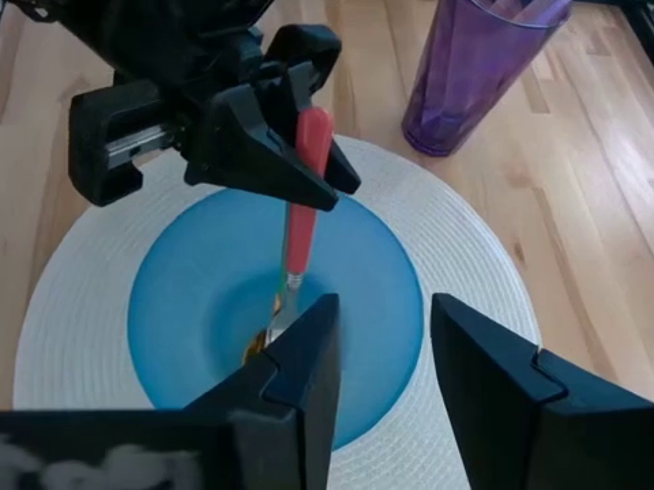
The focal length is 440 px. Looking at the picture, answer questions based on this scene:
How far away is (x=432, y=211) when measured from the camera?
38.7cm

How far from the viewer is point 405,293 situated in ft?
0.937

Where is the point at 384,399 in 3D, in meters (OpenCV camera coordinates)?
(0.033, 0.086, 0.246)

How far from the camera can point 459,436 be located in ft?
0.306

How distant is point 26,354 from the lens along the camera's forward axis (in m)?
0.292

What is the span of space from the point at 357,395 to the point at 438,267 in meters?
0.141

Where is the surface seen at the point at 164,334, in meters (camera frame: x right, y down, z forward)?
(-0.094, 0.052, 0.263)

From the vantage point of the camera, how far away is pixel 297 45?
10.67 inches

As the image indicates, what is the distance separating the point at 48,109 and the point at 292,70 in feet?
0.804

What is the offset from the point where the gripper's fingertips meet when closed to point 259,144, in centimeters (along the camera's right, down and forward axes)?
(-5.0, -6.8, 11.4)

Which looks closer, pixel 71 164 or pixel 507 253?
pixel 71 164

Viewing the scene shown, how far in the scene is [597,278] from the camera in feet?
1.259

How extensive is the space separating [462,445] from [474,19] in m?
0.282

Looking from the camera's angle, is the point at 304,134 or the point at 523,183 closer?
the point at 304,134

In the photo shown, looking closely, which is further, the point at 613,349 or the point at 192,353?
the point at 613,349

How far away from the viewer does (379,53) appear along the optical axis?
468 millimetres

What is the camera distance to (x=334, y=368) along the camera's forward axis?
84 millimetres

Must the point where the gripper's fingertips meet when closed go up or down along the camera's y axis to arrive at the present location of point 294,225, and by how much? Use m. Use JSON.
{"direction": "up", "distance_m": 0.029}

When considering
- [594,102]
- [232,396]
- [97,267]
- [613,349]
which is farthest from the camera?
[594,102]

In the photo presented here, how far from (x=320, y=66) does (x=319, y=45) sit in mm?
21

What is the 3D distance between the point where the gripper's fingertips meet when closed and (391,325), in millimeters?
185

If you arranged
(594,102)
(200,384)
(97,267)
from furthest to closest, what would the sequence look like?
(594,102)
(97,267)
(200,384)

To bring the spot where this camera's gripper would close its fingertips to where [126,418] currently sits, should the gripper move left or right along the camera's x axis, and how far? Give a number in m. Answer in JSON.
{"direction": "left", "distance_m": 0.033}

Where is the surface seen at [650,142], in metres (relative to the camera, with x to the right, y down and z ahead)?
(0.365, -0.116, 0.473)

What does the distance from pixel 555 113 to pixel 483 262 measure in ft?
0.724

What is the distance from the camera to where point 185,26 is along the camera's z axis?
228 mm

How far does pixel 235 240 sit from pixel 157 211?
0.262 ft
